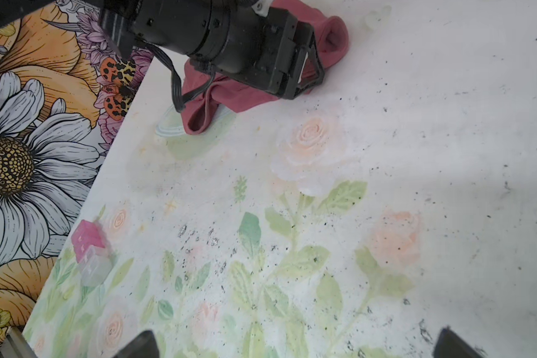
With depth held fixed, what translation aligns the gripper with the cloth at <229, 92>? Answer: Shift it 3.6 inches left and 0.6 inches up.
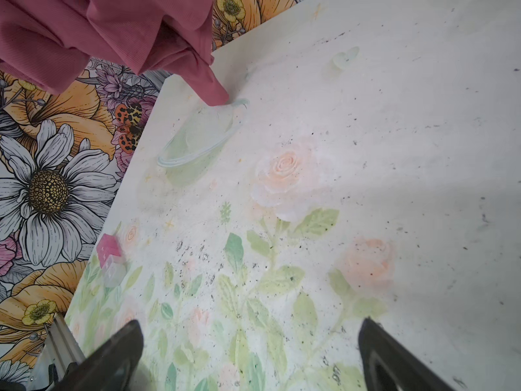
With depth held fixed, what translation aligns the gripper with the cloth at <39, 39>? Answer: Shift it 9.4 inches left and 5.3 inches up.
